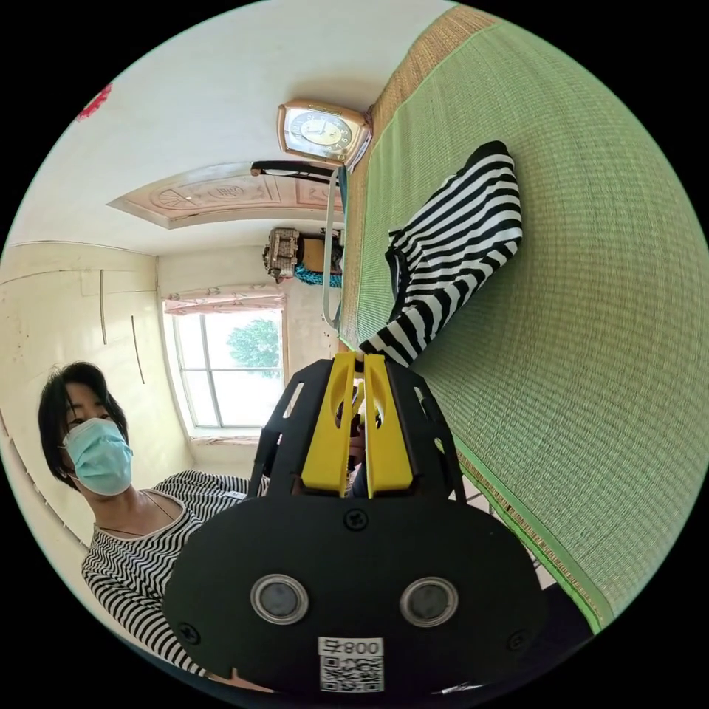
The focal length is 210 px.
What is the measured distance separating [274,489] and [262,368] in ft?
11.472

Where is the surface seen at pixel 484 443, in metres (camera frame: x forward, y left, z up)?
(0.193, -0.140, -0.090)

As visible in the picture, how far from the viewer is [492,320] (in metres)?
0.187

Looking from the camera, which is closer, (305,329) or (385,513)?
(385,513)

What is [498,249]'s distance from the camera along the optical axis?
0.158m

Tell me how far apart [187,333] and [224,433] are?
1.937m

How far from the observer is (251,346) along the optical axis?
302.6 centimetres

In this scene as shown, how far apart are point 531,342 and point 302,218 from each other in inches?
82.54

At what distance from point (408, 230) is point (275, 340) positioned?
3.059 metres

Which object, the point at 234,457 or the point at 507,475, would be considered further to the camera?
the point at 234,457

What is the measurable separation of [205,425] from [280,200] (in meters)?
4.056

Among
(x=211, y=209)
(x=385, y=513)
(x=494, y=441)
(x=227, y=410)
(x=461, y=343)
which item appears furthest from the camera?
(x=227, y=410)

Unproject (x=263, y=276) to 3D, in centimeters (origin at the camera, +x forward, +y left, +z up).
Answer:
(254.2, 129.1, 116.8)

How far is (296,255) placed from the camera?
1.984 metres

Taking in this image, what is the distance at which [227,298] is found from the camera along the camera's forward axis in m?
2.488

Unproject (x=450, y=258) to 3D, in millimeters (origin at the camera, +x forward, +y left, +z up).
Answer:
(237, -123, 136)

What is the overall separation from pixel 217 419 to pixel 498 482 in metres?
4.371

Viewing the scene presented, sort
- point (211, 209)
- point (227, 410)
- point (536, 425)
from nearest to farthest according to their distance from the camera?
point (536, 425), point (211, 209), point (227, 410)

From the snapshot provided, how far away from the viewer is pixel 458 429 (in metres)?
0.236

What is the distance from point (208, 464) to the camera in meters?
3.291

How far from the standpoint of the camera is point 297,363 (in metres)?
3.107

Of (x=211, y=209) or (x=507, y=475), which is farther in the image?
(x=211, y=209)

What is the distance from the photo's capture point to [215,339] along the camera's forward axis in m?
2.867
